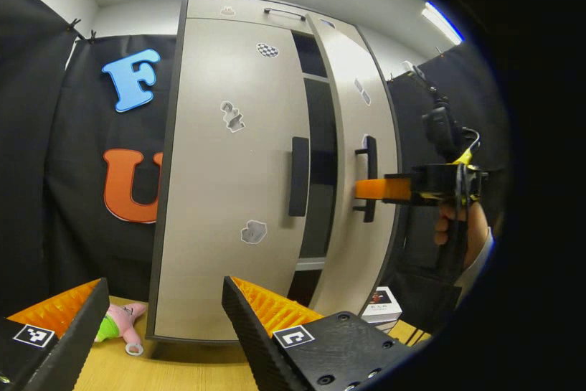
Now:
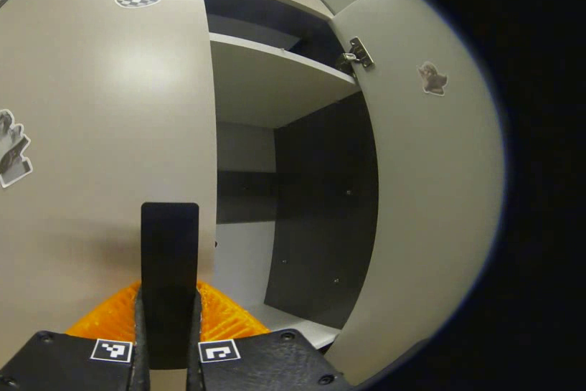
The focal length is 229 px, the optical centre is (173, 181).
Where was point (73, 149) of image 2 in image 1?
[261, 121]
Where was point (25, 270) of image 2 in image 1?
[238, 167]
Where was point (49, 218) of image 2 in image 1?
[252, 145]
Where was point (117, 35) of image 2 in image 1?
[267, 74]
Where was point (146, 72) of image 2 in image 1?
[282, 94]
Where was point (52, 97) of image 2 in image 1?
[249, 100]
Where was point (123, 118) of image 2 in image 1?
[277, 112]
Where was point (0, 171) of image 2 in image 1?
[229, 126]
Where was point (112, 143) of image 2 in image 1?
[274, 120]
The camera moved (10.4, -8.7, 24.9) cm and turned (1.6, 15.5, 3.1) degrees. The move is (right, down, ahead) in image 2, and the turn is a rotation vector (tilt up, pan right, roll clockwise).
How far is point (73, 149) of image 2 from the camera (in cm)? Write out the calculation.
Same point in image 1: (261, 121)
Lens distortion: too large to triangulate
Depth by eye ≈ 13.4 cm
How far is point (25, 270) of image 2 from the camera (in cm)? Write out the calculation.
Same point in image 1: (238, 167)
Lens distortion: too large to triangulate
Depth by eye ≈ 12.2 cm
